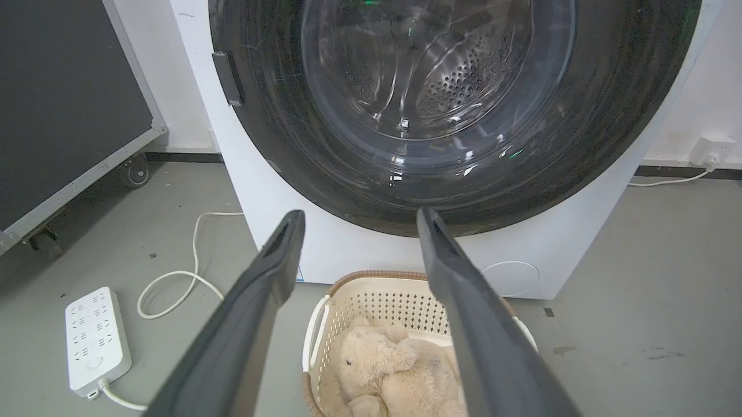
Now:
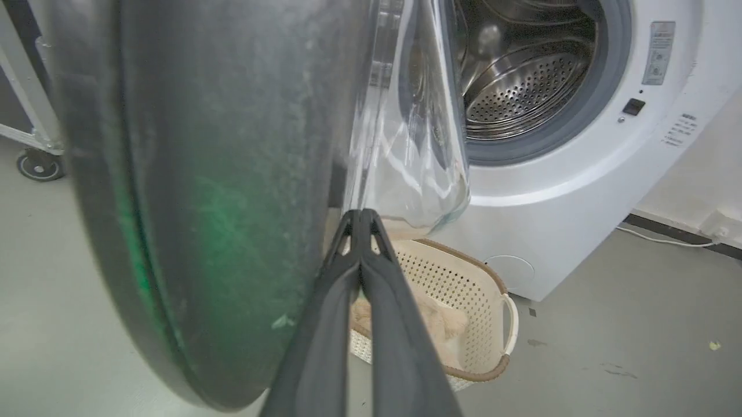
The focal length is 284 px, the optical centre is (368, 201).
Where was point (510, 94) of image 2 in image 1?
[456, 76]
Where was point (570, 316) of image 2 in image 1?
[591, 303]
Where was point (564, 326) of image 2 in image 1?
[588, 318]
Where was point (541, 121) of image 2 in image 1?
[499, 97]
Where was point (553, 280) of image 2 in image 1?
[563, 274]
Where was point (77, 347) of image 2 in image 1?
out of view
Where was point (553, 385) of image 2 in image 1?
[597, 397]
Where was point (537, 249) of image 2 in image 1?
[536, 246]
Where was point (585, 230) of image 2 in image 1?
[586, 213]
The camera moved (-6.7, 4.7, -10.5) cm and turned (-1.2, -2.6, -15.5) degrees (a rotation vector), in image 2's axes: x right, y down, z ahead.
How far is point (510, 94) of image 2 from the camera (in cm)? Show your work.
Match in image 1: (456, 76)
Lens distortion: small
Corrected for the turn = (456, 76) rotated by (1.2, 2.6, 15.5) degrees = (503, 97)
Parallax in x = 503 - 510 = -7 px, too small to triangulate
Depth ~ 46.6 cm
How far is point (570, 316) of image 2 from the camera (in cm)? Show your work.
Match in image 1: (591, 303)
Lens distortion: small
Corrected for the turn = (591, 303) rotated by (1.2, 2.6, 15.5) degrees = (574, 359)
Parallax in y = 359 - 316 = 43 px
Pixels from centre = 359 - 201 = 158 px
Depth = (focal length * move down - pixels from centre * move ahead) / parallax = (284 * 4.7 - 158 * (-10.5)) / 43 = (1334.8 - (-1659)) / 43 = 2993.8 / 43 = 69.6 cm
